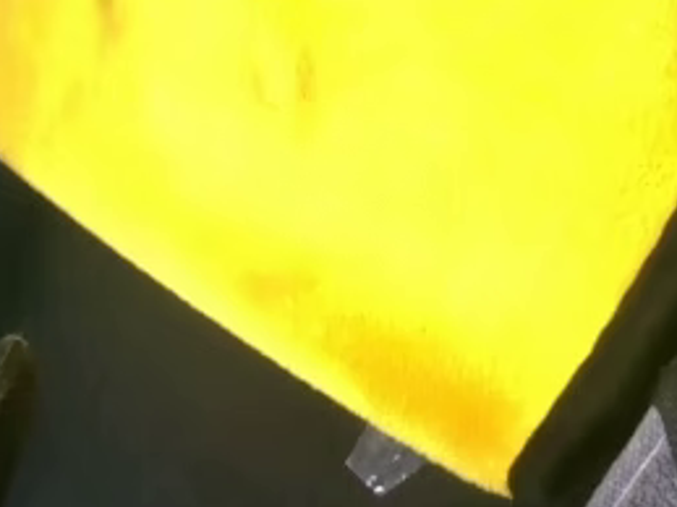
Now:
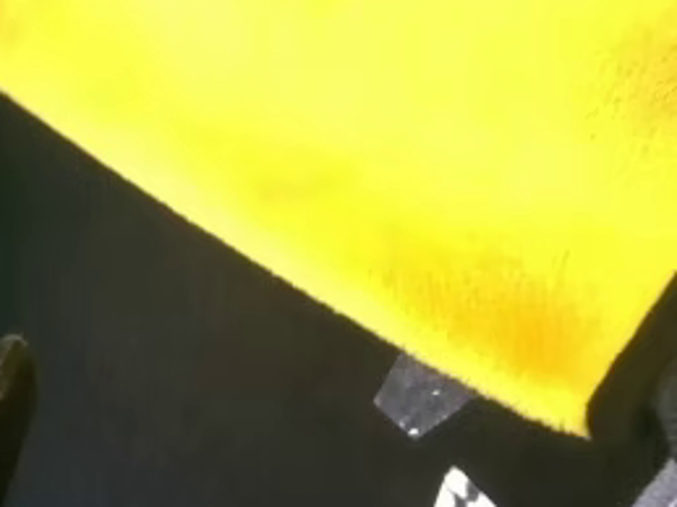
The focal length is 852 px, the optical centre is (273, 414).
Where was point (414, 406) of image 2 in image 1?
[379, 468]
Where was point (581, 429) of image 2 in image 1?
[505, 491]
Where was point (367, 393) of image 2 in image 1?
[339, 456]
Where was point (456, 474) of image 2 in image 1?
out of view
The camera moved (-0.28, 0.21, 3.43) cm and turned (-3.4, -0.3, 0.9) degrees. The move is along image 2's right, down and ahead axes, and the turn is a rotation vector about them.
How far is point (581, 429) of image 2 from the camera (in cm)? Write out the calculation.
In image 1: (505, 491)
Lens distortion: small
Without the rotation = (505, 491) rotated by (3.4, 0.3, -0.9) degrees = (510, 437)
Shift in x = 510 - 581 = -71 px
Pixels from centre = 510 - 273 = 237 px
Depth = (focal length * move right - pixels from centre * move ahead) / shift = (852 * (-0.28) - 237 * 3.43) / (-71) = (-238.56 - 812.91) / (-71) = -1051.47 / (-71) = 14.8 cm
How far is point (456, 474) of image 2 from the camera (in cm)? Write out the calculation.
In image 1: out of view, so can't triangulate
Depth by eye: about 18.5 cm
